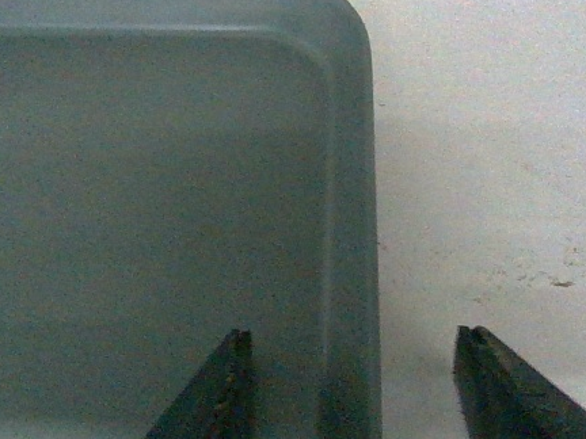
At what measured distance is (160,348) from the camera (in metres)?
0.107

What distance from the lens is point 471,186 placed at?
128 millimetres

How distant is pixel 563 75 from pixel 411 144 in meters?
0.047

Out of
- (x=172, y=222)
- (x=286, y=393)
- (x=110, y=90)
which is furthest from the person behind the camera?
(x=110, y=90)

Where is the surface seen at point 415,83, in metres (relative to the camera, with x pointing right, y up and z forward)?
(0.033, 0.037, 0.147)

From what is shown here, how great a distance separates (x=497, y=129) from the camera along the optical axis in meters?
0.134

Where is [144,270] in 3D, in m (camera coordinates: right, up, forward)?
(-0.032, -0.011, 0.116)

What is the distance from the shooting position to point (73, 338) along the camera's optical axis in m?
0.109

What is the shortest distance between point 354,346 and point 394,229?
0.107 feet

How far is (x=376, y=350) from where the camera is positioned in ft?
0.317

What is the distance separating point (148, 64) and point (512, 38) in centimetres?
10.3

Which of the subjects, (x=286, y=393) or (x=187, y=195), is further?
(x=187, y=195)

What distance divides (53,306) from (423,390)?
76 millimetres

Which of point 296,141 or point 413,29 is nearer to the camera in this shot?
point 296,141

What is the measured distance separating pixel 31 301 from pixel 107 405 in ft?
0.096

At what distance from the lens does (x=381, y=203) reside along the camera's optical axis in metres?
0.125

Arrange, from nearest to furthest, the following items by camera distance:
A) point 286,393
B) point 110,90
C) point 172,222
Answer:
point 286,393
point 172,222
point 110,90

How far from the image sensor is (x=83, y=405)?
101mm

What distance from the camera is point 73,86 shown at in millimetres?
146

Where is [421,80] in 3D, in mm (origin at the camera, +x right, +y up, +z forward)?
(35, 38, 148)

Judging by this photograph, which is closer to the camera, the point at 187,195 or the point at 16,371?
the point at 16,371

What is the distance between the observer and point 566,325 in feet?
0.363

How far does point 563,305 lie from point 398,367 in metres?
0.039
